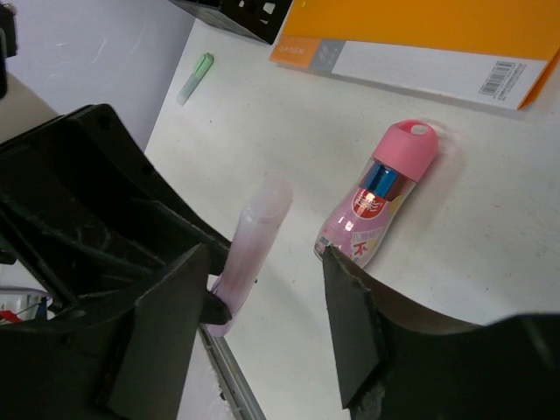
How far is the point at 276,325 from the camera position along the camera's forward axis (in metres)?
0.375

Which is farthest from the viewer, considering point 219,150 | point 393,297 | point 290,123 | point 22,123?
point 219,150

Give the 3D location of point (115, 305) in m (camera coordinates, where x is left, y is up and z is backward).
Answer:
(0.039, -0.022, -0.081)

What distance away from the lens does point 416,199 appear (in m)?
0.279

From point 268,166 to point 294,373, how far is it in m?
0.240

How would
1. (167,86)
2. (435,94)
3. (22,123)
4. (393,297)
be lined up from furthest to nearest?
(167,86)
(435,94)
(22,123)
(393,297)

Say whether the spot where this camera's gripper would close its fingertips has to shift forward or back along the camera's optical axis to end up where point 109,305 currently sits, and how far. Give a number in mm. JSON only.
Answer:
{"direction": "back", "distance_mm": 68}

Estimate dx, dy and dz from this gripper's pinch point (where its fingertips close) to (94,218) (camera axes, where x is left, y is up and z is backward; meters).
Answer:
(0.079, 0.015, -0.008)

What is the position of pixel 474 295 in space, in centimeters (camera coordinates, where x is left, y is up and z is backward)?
(-13.4, -5.5, -23.5)

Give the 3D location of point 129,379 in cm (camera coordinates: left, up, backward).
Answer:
(3.2, -3.5, -7.3)

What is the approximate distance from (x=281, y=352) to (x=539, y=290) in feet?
0.791

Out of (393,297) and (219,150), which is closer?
(393,297)

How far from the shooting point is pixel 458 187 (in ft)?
0.837

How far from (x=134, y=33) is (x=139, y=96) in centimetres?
12.7

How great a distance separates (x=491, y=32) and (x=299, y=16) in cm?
24.4

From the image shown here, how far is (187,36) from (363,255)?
69.3 cm

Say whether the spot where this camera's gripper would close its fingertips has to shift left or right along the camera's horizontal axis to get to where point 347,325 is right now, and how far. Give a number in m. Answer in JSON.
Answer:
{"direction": "right", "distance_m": 0.026}

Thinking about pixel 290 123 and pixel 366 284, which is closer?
pixel 366 284

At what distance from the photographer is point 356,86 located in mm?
349

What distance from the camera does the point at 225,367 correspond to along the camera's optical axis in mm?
431

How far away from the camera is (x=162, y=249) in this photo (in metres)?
0.202

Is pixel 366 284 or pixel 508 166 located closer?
pixel 366 284

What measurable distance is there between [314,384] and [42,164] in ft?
0.936

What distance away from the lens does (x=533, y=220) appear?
0.217 metres

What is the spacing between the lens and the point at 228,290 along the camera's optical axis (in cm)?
15.8

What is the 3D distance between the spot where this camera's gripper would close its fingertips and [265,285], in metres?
0.258

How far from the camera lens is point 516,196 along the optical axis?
226mm
